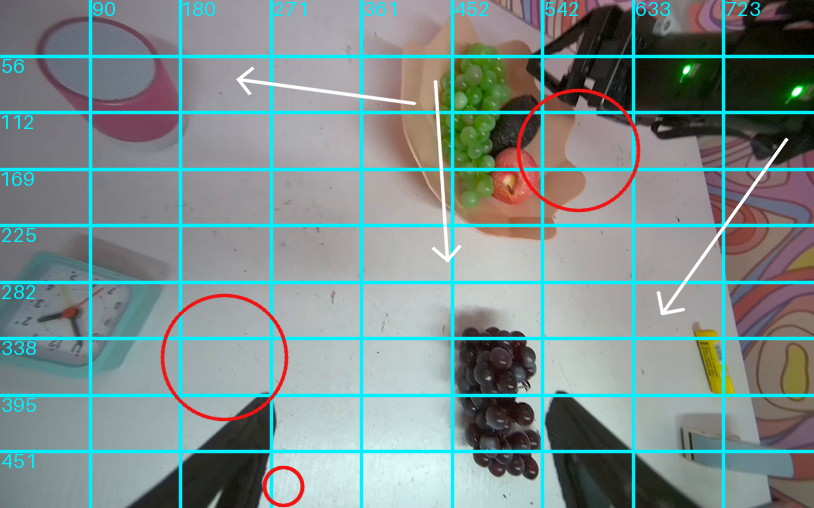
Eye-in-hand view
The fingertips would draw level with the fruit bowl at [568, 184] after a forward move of 11.3 inches.
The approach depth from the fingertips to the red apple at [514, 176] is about 10.3 inches.
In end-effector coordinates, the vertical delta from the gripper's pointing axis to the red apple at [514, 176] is 0.5 inches up.
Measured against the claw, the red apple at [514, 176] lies right.
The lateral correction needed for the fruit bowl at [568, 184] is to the right.
